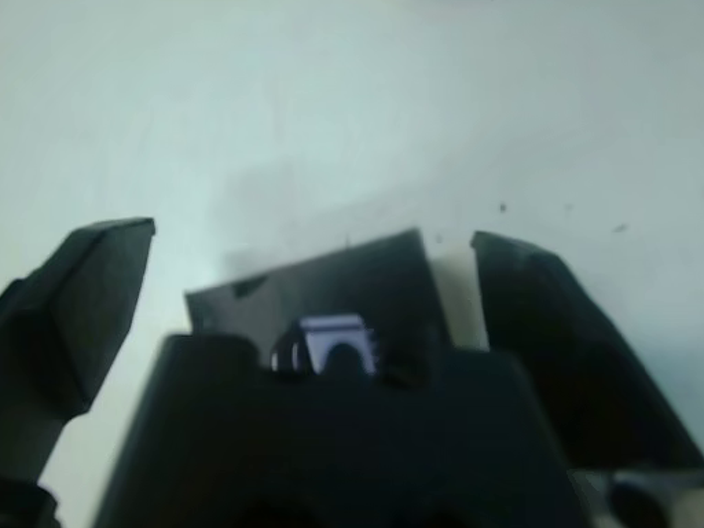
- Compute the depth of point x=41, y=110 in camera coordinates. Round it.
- roughly 18cm
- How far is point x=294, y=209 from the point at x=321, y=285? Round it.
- roughly 5cm
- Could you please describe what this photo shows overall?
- A dark gripper is seen from above a pale, slightly marked surface. Near its jaws is a dark, angular object with a pale lilac shape on it, partly hidden by the gripper. The picture is rather blurry.
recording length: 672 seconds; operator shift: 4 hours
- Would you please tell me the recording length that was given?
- The recording length given is 672 seconds.
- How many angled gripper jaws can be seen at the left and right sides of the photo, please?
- There are two angled gripper jaws, one on each side.
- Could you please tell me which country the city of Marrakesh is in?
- Marrakesh is in Morocco.
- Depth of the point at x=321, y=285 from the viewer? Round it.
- roughly 11cm
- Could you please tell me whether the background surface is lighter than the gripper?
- Yes, the background surface is much lighter than the gripper.
